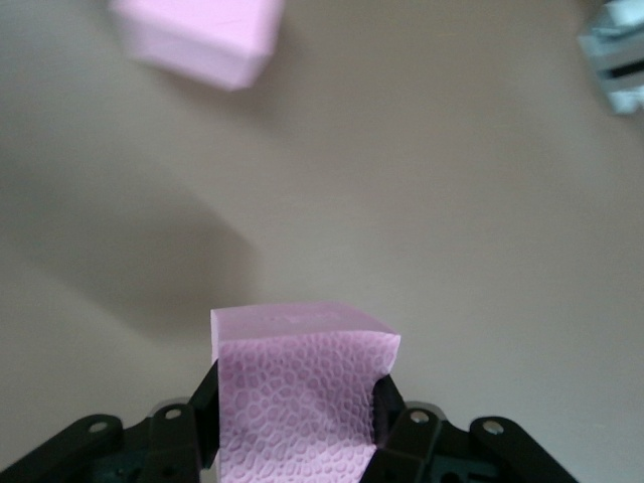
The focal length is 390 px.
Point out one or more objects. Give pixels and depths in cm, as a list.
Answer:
- pink block (301,392): 13.0 cm

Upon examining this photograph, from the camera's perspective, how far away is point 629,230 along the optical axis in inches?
14.47

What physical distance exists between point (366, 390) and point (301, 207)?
0.492 ft

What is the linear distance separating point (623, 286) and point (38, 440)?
48.7 cm

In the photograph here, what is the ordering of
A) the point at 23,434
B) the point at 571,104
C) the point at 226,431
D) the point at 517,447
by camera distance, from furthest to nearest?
the point at 571,104 > the point at 23,434 > the point at 226,431 > the point at 517,447

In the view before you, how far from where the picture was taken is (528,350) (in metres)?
0.34

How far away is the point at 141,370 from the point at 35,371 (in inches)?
2.21

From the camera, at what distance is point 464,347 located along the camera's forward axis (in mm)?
321

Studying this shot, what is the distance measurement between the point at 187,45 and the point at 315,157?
0.335 ft

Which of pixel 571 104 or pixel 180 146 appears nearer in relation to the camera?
pixel 180 146

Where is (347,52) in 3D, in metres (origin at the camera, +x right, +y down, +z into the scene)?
(0.015, -0.128, 0.258)

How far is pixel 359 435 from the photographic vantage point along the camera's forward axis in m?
0.14

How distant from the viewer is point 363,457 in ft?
0.46

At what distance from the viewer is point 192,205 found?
240mm

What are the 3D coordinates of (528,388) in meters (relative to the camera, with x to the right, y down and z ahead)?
(0.185, 0.130, 0.351)

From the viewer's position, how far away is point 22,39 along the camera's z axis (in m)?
0.20

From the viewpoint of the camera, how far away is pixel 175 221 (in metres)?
0.24

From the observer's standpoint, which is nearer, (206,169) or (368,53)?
(206,169)
